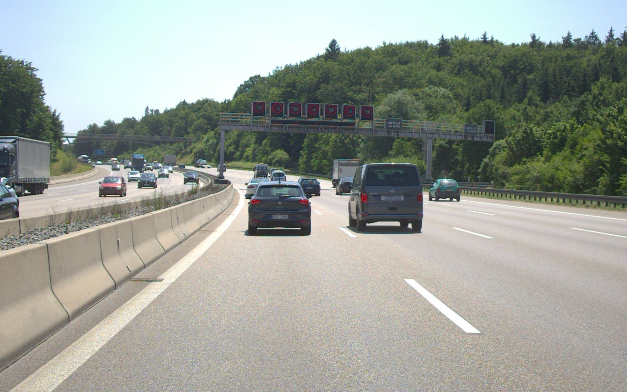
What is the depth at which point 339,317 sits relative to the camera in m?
12.2

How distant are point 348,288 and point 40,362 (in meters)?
6.93

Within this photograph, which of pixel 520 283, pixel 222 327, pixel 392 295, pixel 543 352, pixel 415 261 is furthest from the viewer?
pixel 415 261

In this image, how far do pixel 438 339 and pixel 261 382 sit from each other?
2773mm

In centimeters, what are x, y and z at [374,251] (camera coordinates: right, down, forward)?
(130, 121, 2315)

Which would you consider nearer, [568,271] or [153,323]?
[153,323]

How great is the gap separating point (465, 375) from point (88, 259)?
6.15 meters

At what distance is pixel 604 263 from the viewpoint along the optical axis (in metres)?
20.1

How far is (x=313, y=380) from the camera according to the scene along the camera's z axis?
848 cm

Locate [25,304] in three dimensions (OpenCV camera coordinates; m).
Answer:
(-2.55, 1.00, 10.00)

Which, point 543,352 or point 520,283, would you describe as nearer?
point 543,352

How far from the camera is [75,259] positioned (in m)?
12.6

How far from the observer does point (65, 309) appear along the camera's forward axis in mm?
11268

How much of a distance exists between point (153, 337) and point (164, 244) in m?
11.1

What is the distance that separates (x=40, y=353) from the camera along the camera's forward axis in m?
9.56

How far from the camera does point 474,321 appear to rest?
39.0 feet

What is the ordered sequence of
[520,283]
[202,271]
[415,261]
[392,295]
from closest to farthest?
1. [392,295]
2. [520,283]
3. [202,271]
4. [415,261]

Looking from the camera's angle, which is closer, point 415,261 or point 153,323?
point 153,323

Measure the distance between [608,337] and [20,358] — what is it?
552 centimetres

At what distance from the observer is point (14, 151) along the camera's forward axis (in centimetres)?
7519

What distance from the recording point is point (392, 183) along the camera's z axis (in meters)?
30.4

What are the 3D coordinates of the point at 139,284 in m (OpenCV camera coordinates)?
(-2.40, 1.29, 15.68)

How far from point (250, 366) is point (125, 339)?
184 cm
